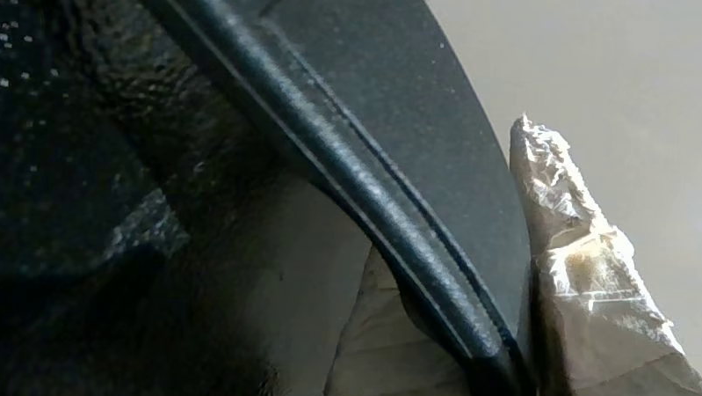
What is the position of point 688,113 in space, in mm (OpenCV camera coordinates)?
(207, -52, 320)

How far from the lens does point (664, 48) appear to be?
1.045 ft

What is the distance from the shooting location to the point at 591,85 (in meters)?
0.336

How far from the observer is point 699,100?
1.038ft

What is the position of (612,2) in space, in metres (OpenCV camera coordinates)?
(0.161, -0.121, 0.324)

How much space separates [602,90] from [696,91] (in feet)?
0.184

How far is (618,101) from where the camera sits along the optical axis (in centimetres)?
33.3

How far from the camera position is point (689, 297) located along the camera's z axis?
33.5 cm

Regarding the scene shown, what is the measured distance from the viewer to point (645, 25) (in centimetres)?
32.0

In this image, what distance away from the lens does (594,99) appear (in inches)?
13.27

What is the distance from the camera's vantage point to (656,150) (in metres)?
0.329

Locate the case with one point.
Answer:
(365,55)

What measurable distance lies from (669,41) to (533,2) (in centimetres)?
8.7
